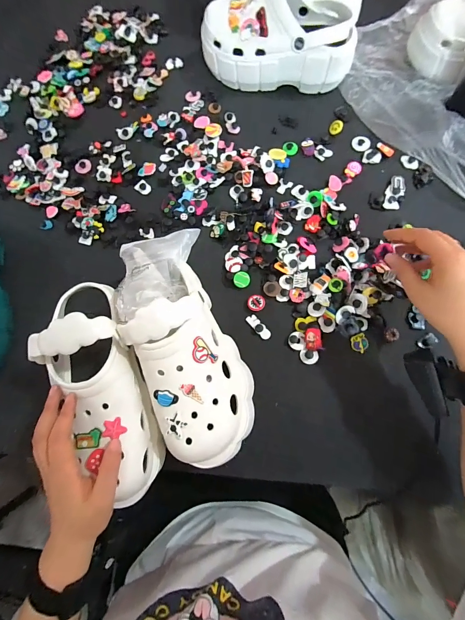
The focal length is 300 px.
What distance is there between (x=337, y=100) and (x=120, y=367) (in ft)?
1.846

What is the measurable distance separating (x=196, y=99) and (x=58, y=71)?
0.273 metres

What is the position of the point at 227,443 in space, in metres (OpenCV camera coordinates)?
(-0.006, 0.151, 0.332)

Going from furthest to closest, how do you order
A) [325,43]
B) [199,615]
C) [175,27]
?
[175,27]
[325,43]
[199,615]

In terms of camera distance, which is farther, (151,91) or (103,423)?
(151,91)

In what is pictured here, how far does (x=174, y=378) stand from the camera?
0.324 m

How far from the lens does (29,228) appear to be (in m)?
0.479

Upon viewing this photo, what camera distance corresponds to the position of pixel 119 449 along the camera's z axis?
0.311m

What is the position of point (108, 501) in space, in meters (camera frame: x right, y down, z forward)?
(-0.124, 0.192, 0.295)

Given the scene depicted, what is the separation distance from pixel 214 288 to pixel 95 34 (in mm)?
578

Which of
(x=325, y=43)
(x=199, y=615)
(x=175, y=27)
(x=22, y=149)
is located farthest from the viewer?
(x=175, y=27)

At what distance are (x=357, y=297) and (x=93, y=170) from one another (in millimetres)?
477

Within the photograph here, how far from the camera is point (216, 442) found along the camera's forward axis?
12.75 inches

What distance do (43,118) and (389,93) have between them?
0.608 metres

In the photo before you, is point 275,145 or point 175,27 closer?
point 275,145

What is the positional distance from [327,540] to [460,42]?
80.9cm

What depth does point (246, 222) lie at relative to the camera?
1.502 feet

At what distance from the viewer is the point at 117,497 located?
0.307 m

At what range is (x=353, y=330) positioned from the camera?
402mm

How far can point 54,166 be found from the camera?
19.78 inches

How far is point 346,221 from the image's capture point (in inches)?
17.50

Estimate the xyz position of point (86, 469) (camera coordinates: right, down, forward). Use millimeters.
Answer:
(-154, 168, 312)
